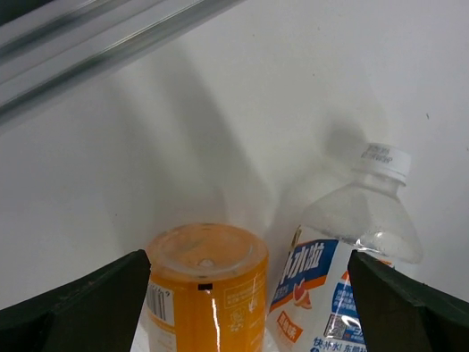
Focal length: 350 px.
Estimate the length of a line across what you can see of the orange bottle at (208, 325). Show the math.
Physical span ≈ 5.7 cm
Endpoints: (149, 323), (263, 328)
Apparent span = √((263 − 149)² + (328 − 323)²) = 114 px
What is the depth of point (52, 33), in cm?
22.1
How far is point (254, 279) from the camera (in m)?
0.163
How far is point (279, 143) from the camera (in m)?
0.224
